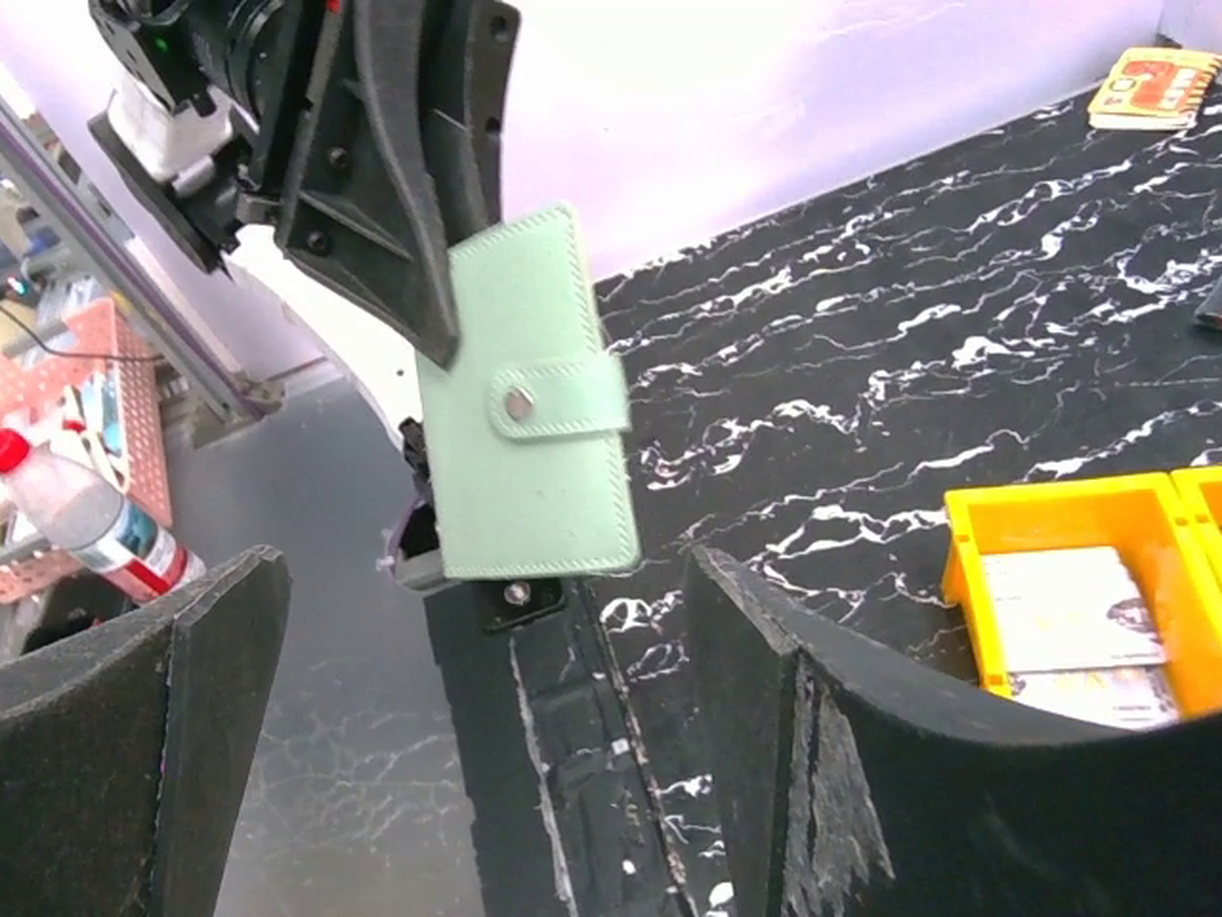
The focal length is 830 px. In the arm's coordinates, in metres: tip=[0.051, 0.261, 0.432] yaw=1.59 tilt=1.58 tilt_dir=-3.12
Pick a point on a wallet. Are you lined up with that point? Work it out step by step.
Wallet: at (526, 405)
Spot straight below the gripper: below the picture
Offset right in the picture ≈ -0.005 m
Offset up in the picture ≈ 0.086 m
Picture right, in the arm's axes = (cos(yaw), sin(yaw)) = (cos(1.59), sin(1.59)) = (-0.019, 1.000)
Picture up, in the arm's axes = (-sin(yaw), cos(yaw)) = (-1.000, -0.019)
Move = offset right × picture right + offset up × picture up = -0.005 × (-0.019, 1.000) + 0.086 × (-1.000, -0.019) = (-0.086, -0.007) m
Goal = tip + move = (0.051, 0.261) + (-0.086, -0.007) = (-0.035, 0.254) m
Length of the move = √((-0.086)² + (-0.007)²) = 0.086 m
Lined up (within 0.02 m)? 0.086 ≥ 0.02, so no
